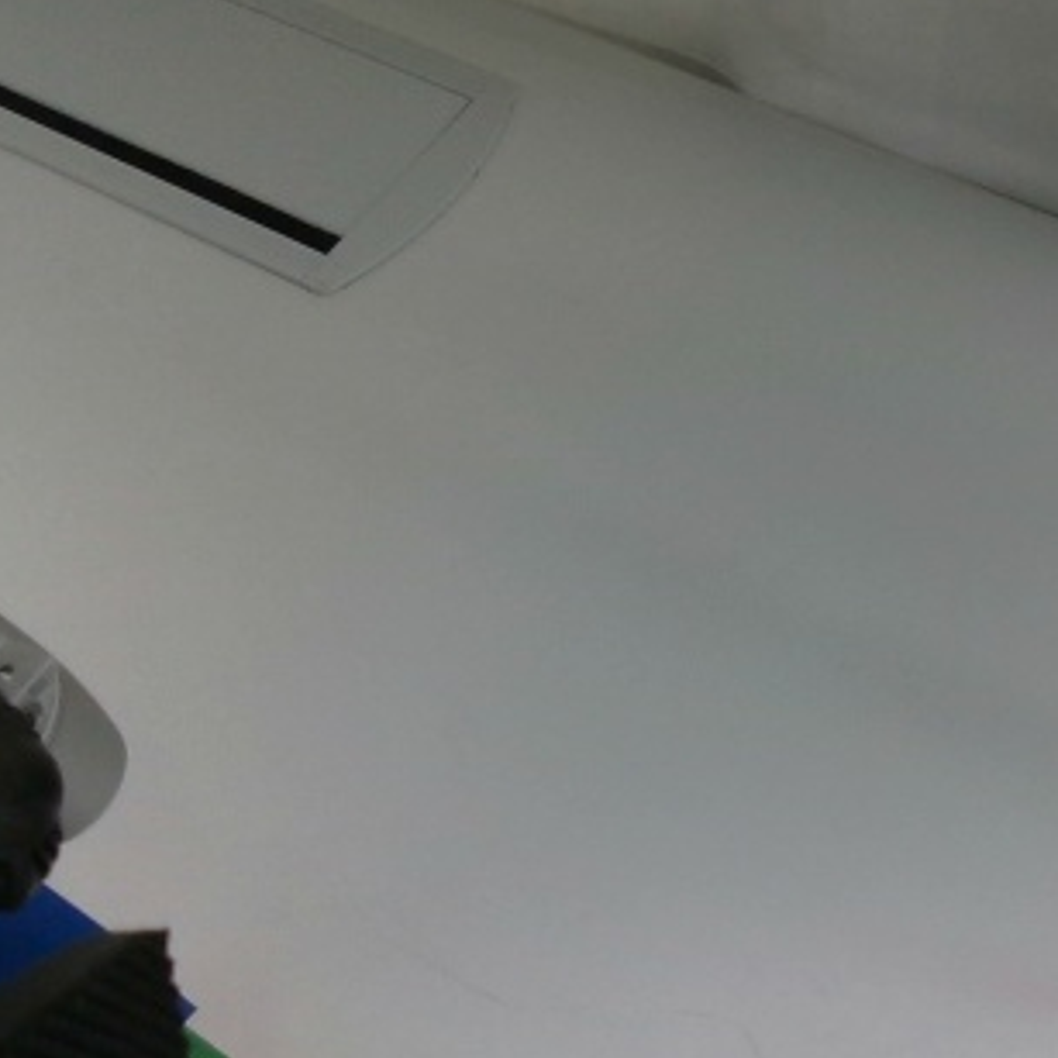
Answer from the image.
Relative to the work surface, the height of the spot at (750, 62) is 0.018 metres.
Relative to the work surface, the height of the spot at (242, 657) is 0.000 metres.
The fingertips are 0.324 metres off the work surface.
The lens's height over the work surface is 0.443 metres.
